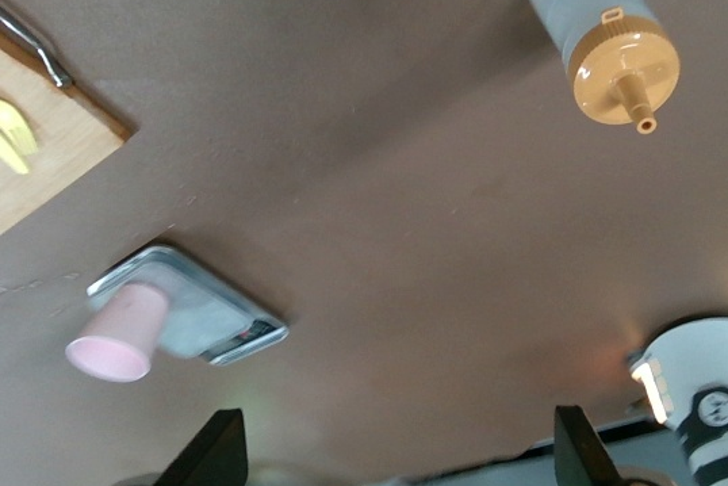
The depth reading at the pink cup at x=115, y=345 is 20.9 inches.
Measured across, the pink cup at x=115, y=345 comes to 2.8 inches.
